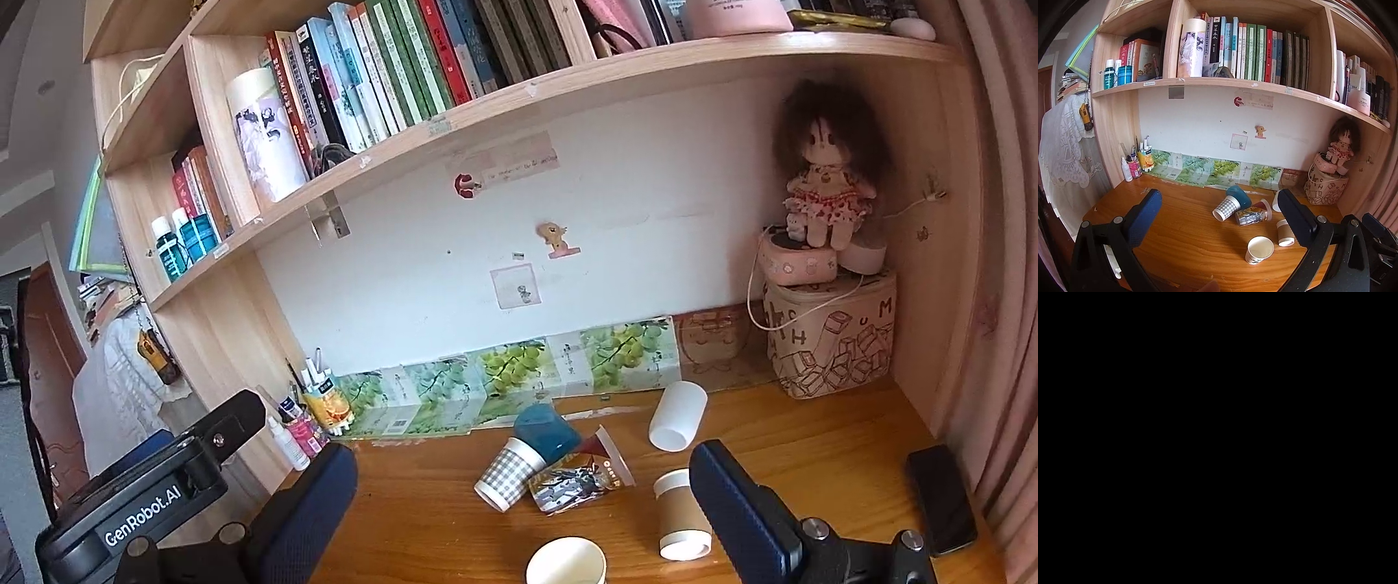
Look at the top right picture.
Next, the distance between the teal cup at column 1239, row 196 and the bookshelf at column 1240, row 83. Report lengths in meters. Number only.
0.406
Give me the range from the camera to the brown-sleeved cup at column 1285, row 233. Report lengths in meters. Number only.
0.351
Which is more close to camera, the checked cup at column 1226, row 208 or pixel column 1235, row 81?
pixel column 1235, row 81
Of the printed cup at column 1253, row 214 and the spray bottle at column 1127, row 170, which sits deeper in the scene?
spray bottle
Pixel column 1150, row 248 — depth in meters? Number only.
0.318
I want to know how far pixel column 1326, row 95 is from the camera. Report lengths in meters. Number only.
0.232
